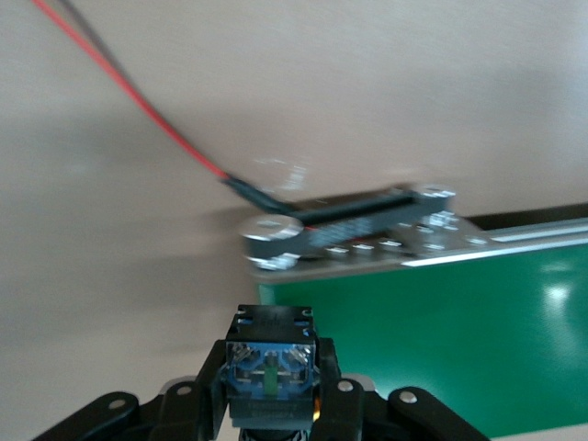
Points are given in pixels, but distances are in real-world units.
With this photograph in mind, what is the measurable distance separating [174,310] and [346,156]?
0.546 feet

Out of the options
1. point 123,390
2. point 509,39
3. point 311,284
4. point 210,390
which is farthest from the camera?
point 123,390

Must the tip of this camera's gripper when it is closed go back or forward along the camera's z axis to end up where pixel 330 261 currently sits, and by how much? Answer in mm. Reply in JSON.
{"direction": "forward", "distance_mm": 24}

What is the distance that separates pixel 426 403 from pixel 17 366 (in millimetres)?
299

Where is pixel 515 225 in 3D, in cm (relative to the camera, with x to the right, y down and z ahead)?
(16.6, 0.1, 26.7)

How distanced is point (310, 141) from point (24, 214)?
187 mm

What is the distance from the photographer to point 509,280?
199 millimetres

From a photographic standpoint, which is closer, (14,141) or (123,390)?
(14,141)

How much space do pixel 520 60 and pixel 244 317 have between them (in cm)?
22.7

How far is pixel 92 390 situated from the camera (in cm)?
28.2

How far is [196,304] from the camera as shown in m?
0.263

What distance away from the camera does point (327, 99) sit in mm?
217

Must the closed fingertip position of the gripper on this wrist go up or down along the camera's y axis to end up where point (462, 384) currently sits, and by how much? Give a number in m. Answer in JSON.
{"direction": "down", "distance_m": 0.040}

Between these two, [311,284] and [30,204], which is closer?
[311,284]

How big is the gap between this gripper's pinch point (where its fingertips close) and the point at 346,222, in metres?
0.077

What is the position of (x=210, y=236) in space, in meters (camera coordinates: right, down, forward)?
(-0.059, 0.008, 0.243)

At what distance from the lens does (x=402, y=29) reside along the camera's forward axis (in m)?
0.207

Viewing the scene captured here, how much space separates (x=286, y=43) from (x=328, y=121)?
2.01 inches

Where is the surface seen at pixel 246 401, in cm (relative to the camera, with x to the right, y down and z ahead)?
(-1.9, 6.6, 13.3)

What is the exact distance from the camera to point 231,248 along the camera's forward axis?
249 mm

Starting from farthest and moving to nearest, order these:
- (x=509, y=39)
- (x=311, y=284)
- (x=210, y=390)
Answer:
1. (x=509, y=39)
2. (x=311, y=284)
3. (x=210, y=390)

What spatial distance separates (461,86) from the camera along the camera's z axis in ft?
0.732

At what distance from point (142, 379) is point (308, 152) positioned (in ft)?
0.730

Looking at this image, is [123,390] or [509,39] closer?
[509,39]

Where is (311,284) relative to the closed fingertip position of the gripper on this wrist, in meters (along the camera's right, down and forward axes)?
(0.018, -0.031, 0.022)

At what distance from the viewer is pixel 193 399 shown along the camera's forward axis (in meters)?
0.111

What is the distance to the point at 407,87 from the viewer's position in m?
0.220
